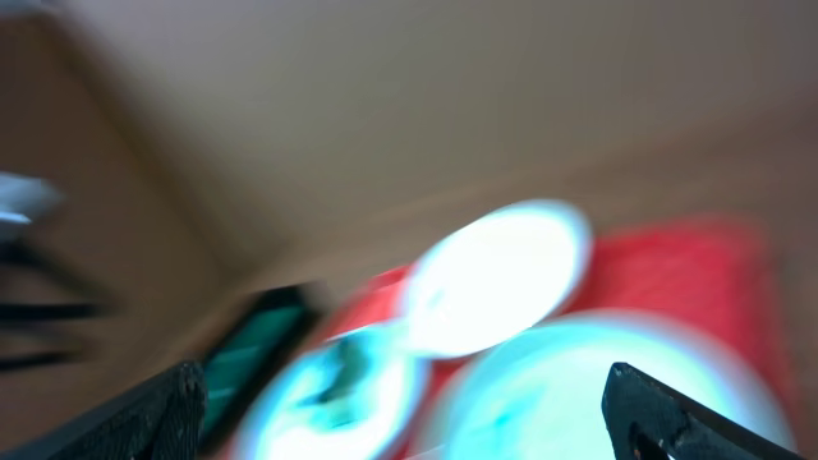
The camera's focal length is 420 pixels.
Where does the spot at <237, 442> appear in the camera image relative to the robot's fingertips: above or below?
Below.
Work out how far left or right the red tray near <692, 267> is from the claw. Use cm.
Right: 22 centimetres.
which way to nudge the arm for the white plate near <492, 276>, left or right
Right.
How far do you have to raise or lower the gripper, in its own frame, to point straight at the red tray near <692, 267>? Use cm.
Down: 9 centimetres.
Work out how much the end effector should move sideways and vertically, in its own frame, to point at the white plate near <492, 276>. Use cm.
Right: 9 centimetres, down: 15 centimetres.
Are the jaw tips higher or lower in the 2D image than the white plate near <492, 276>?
Lower.
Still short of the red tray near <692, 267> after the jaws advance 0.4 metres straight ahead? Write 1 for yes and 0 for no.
0
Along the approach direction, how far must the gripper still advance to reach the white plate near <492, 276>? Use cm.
30 centimetres.
